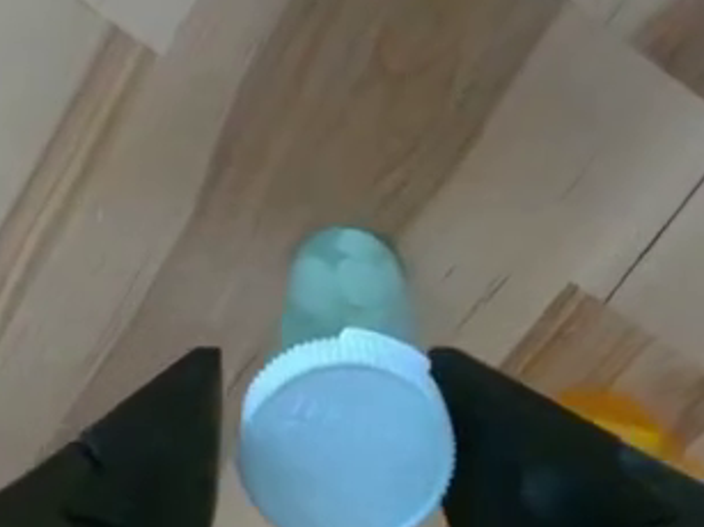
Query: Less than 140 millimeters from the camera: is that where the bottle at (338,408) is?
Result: yes
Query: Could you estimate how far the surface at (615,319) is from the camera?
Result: around 15.7 centimeters
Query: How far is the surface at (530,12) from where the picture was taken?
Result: around 13.7 centimeters
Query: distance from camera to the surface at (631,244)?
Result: around 15.2 centimeters
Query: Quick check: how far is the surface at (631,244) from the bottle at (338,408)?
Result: around 9.0 centimeters
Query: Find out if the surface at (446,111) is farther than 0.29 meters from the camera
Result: no
